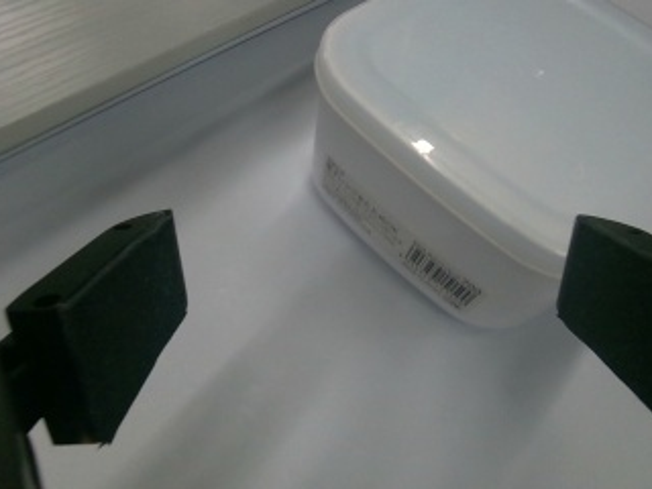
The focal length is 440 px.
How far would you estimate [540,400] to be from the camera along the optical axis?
15.4 cm

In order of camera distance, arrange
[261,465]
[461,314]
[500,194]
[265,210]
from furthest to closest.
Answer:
1. [265,210]
2. [461,314]
3. [261,465]
4. [500,194]

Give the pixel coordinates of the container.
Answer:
(524, 133)

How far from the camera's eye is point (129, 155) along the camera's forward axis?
0.181 metres

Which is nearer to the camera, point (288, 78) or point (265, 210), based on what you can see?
point (265, 210)

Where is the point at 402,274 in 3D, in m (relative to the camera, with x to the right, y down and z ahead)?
(0.029, 0.011, 0.164)

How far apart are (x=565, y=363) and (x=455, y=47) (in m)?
0.121

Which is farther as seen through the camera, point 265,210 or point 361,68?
point 265,210

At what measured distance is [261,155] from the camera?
0.191 meters

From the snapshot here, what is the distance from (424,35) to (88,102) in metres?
0.132

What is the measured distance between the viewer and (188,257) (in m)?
0.163

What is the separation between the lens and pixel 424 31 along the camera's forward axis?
5.58 inches

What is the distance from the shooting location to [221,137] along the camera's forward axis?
19.3 centimetres

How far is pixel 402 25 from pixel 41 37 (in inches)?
5.87

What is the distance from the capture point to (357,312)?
0.162m

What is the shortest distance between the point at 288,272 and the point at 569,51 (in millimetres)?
126

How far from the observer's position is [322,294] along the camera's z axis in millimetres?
163

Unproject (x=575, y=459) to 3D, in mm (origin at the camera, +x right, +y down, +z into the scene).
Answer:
(85, 73, 146)
